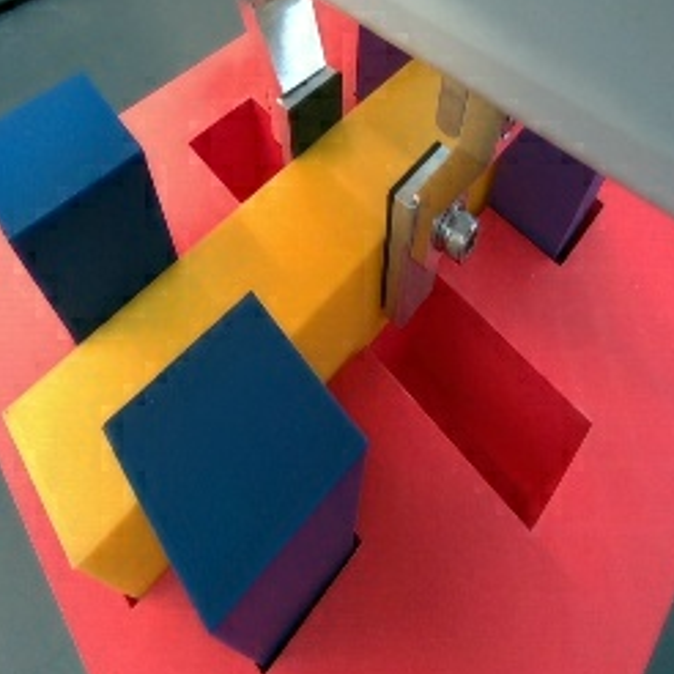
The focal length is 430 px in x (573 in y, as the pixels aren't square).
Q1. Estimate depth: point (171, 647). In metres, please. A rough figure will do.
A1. About 0.10 metres

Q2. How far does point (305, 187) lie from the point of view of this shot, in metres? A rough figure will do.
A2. About 0.13 metres

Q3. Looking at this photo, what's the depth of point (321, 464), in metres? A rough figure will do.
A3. About 0.06 metres

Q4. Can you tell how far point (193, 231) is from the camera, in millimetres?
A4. About 157 millimetres

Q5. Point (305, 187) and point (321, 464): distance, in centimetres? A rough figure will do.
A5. About 8 centimetres

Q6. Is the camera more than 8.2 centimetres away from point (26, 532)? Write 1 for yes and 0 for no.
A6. 1

